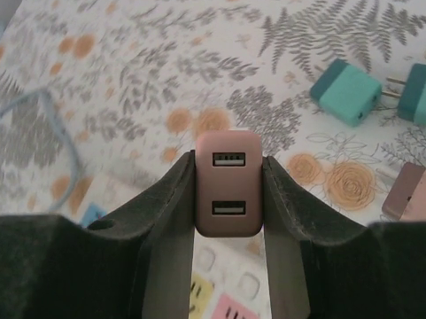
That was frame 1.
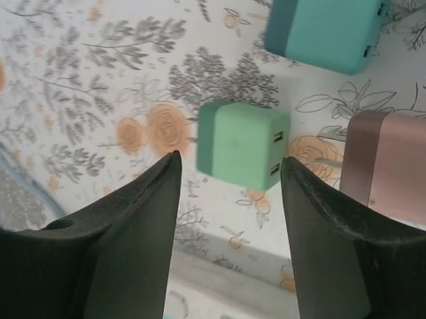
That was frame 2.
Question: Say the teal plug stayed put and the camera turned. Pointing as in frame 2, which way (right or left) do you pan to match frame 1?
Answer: left

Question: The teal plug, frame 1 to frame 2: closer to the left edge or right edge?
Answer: left edge

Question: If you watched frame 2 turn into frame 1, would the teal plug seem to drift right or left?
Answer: right

